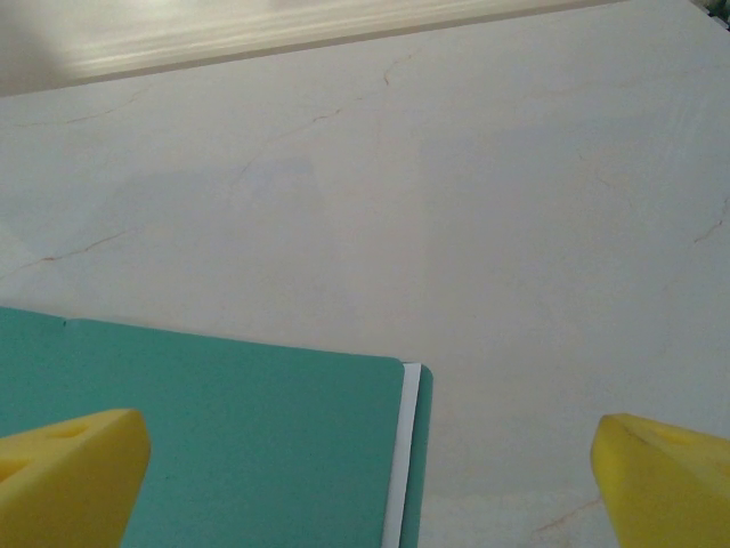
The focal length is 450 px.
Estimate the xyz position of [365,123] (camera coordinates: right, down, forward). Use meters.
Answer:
(0.002, -0.102, 0.304)

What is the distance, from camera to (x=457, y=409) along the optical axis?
168 mm

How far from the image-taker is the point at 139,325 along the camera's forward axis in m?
0.216

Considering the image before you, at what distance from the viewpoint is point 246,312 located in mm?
213

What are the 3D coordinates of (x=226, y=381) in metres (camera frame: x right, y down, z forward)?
(-0.057, 0.045, 0.188)

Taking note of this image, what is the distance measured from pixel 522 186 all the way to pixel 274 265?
0.458 feet

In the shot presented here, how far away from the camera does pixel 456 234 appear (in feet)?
0.743

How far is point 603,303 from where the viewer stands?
0.620 feet

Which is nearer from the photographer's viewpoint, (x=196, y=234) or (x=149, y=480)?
(x=149, y=480)

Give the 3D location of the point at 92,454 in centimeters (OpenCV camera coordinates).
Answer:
(-4.7, 3.2, 7.7)

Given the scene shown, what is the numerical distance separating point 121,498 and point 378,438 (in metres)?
0.095

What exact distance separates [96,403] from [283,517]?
0.324ft

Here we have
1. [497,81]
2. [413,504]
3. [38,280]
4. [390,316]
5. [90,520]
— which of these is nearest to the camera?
[90,520]

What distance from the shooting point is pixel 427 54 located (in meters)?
0.357

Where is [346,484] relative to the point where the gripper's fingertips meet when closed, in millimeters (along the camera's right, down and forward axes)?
(-7, 40, 61)

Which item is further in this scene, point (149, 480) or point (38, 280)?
point (38, 280)

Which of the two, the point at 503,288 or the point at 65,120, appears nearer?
the point at 503,288

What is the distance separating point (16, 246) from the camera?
0.272m

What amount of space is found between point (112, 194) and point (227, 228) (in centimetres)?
10.0

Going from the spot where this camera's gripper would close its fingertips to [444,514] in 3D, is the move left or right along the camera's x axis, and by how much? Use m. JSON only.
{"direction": "right", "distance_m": 0.025}

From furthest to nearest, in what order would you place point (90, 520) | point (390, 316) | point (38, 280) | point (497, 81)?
point (497, 81), point (38, 280), point (390, 316), point (90, 520)

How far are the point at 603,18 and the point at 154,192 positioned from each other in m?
0.367

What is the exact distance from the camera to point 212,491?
16.0cm

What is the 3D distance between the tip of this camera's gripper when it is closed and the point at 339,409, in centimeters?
8.2

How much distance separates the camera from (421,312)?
0.654ft

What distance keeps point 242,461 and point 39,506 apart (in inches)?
4.16

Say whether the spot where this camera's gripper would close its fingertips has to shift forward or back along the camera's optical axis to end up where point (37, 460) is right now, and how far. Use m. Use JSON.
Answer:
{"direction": "back", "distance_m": 0.024}
